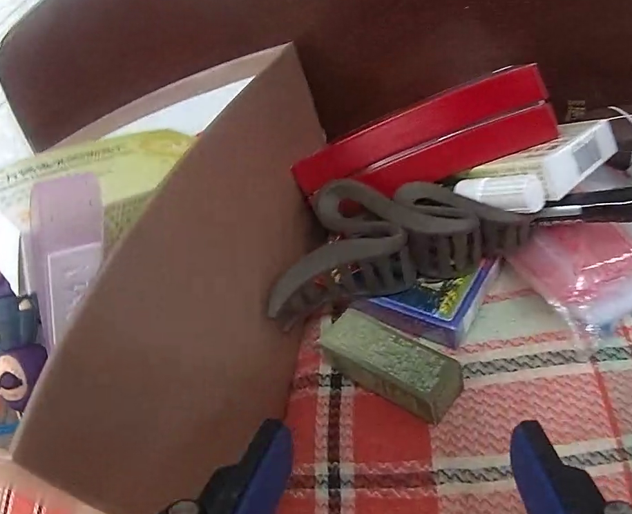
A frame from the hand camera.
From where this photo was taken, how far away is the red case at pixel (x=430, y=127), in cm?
19.5 cm
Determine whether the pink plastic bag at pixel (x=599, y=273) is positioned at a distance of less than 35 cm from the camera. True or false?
true
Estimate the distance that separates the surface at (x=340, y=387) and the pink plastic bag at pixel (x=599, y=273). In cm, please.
13.3 cm
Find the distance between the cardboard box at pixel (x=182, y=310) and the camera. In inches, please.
5.4 in
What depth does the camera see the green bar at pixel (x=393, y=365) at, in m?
0.174 m
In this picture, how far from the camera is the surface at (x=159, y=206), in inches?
5.3 in
